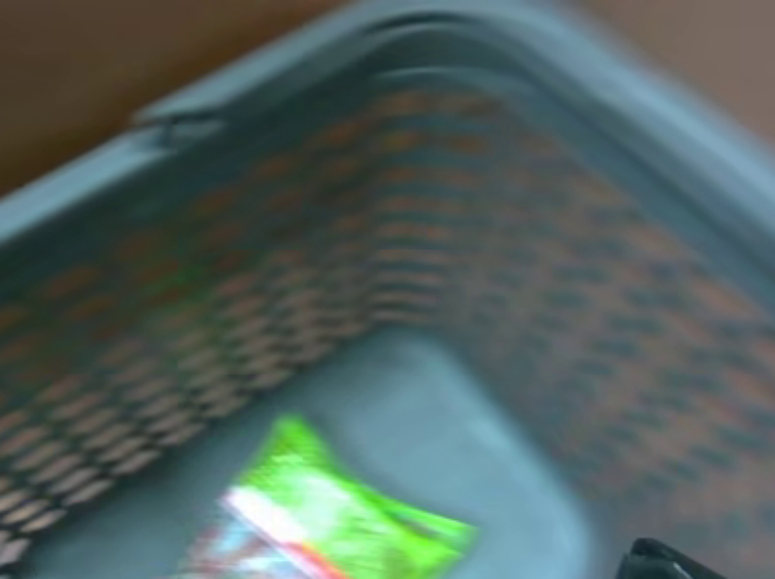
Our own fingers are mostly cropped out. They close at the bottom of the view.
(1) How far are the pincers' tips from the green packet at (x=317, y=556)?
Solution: 330 mm
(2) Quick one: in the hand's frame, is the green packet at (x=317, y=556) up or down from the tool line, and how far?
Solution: down 227 mm
